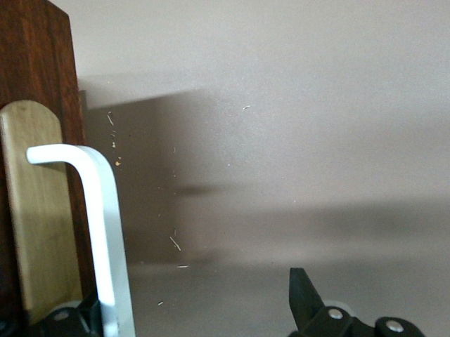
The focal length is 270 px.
Prompt: Would you say the white bar handle is less than 0.06 m from the gripper's fingertips?
Response: Nope

